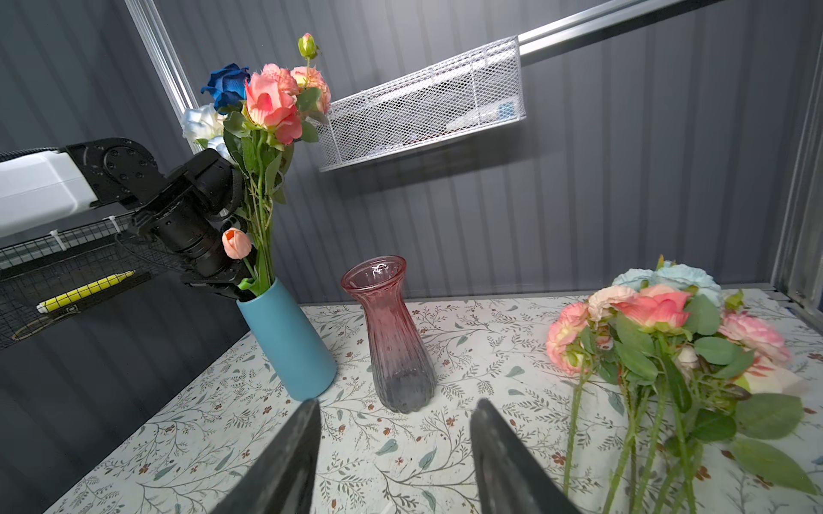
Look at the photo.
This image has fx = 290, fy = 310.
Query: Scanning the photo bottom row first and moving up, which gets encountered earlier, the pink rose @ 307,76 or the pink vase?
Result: the pink vase
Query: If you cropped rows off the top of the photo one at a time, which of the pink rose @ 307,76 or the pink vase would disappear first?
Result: the pink rose
